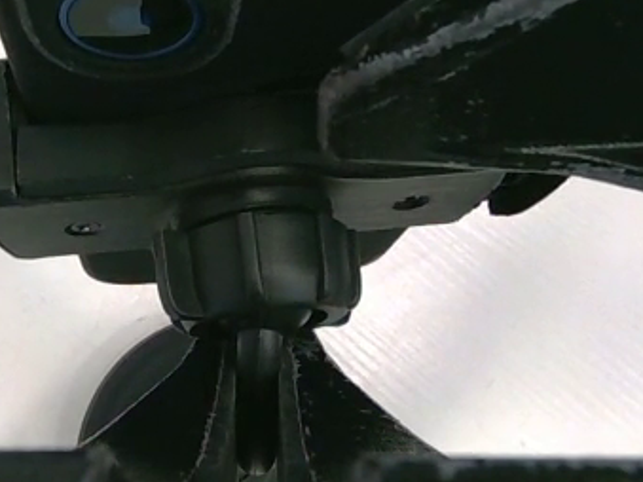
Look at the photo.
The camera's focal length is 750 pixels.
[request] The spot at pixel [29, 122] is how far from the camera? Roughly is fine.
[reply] The spot at pixel [29, 122] sits about 10 centimeters away.
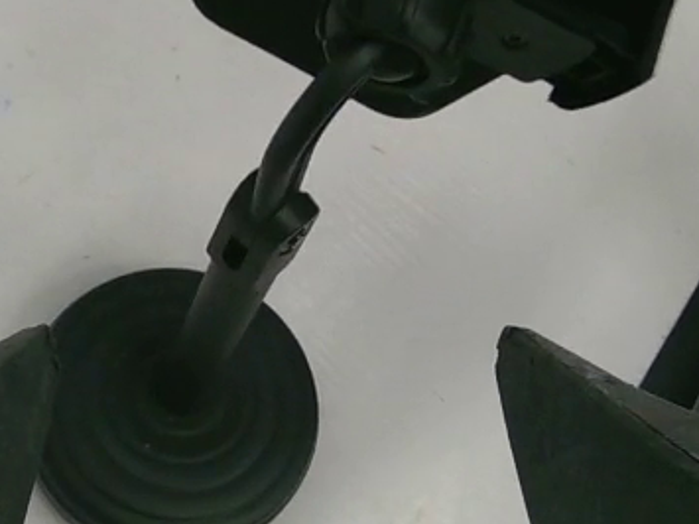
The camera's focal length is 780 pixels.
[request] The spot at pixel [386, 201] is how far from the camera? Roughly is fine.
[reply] The spot at pixel [386, 201] sits about 37 centimeters away.
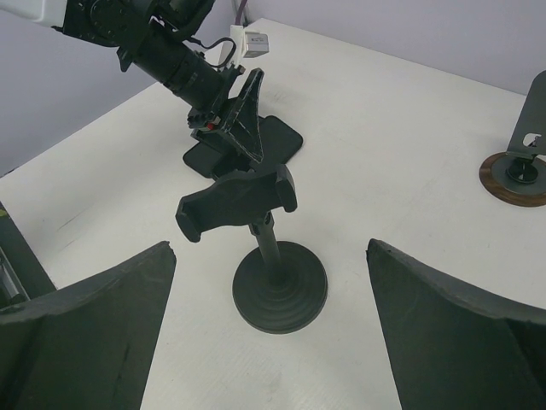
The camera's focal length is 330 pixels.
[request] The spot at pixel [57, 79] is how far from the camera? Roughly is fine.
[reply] The spot at pixel [57, 79] sits about 65 centimeters away.
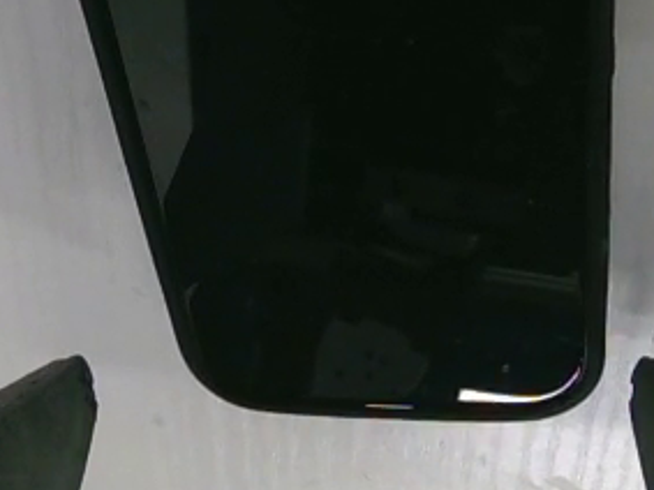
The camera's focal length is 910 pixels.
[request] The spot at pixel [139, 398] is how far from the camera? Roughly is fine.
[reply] The spot at pixel [139, 398] sits about 19 centimeters away.
